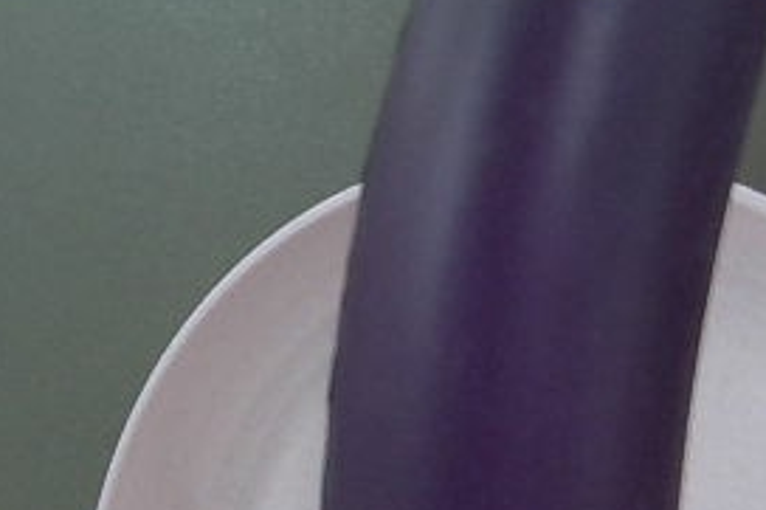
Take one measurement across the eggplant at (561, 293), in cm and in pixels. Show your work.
Physical size ~ 3.4 cm
Opposite edges: (351, 259), (701, 316)
Size in pixels = sqrt((701 - 351)**2 + (316 - 259)**2) = 355 px
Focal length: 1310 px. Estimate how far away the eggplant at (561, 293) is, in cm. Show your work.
Depth = focal length * physical size / size in pixels = 1310 * 3.4 / 355 = 12.5 cm
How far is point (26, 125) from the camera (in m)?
0.35
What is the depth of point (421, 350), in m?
0.12
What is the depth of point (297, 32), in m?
0.30
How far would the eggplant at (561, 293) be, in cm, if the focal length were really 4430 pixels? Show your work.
Depth = focal length * physical size / size in pixels = 4430 * 3.4 / 355 = 42.4 cm
